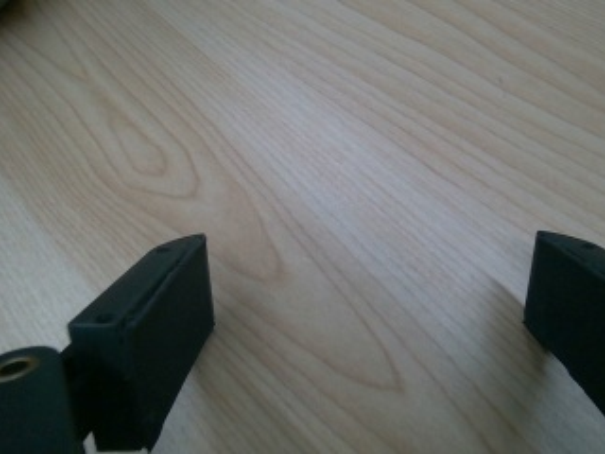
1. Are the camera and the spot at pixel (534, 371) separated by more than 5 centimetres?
Yes.
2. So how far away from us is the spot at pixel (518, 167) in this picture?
~12.0 centimetres.
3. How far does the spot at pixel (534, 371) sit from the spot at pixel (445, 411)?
~2.4 centimetres.
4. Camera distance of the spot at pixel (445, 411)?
~9.2 centimetres.
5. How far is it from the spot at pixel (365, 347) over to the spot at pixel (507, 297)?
~3.9 centimetres.
